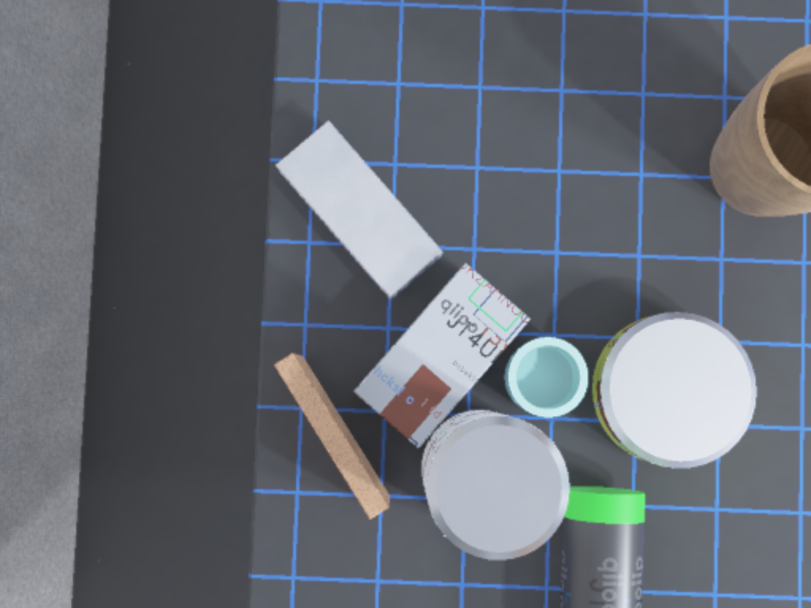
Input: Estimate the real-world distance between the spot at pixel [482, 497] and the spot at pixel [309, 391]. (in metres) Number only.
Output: 0.116
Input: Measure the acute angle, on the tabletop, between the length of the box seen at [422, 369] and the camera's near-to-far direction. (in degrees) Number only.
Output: 38
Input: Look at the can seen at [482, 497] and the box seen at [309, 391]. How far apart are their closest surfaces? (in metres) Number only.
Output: 0.021
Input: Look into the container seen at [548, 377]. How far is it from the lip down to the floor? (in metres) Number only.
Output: 0.022
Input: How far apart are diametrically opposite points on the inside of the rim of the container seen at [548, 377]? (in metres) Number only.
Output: 0.035
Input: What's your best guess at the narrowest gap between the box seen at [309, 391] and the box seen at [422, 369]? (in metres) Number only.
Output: 0.015
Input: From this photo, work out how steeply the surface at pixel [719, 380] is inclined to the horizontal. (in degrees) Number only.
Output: 0
